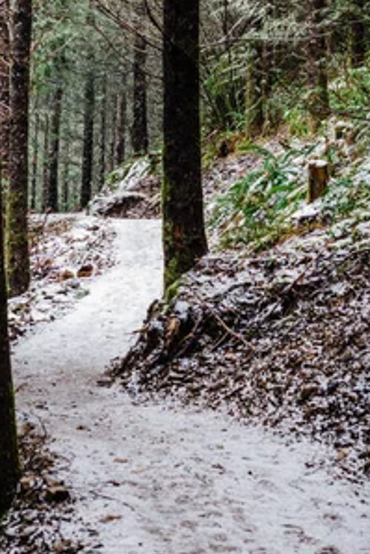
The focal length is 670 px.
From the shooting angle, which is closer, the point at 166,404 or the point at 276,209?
the point at 166,404

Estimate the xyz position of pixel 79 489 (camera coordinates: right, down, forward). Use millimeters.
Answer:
(-670, 1302, 4374)

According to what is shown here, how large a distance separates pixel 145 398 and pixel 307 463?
7.34 ft

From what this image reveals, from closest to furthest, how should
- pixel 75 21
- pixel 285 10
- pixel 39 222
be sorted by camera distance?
pixel 285 10
pixel 39 222
pixel 75 21

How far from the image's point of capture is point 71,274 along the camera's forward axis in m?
12.2

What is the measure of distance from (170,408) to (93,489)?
196cm

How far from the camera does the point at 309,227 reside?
809 centimetres

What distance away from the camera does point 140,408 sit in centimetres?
637

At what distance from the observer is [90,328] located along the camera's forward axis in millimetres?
9580

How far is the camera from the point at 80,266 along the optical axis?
12.6 m

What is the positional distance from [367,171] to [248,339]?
8.97 feet

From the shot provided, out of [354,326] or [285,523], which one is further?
[354,326]

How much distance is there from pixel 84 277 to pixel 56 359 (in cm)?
385

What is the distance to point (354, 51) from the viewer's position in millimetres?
13079

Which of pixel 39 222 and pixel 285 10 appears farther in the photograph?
pixel 39 222

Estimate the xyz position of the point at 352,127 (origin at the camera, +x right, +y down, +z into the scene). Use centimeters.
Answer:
(243, -219, 985)

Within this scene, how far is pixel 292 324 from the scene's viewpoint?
6469 mm

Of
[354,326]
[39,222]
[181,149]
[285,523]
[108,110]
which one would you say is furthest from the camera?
[108,110]

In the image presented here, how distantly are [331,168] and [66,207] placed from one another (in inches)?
1403

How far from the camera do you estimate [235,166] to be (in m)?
15.5

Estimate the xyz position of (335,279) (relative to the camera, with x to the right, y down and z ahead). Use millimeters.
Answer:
(1398, 1, 6556)

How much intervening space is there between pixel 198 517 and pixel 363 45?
11.4 meters

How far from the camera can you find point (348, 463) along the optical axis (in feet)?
15.2
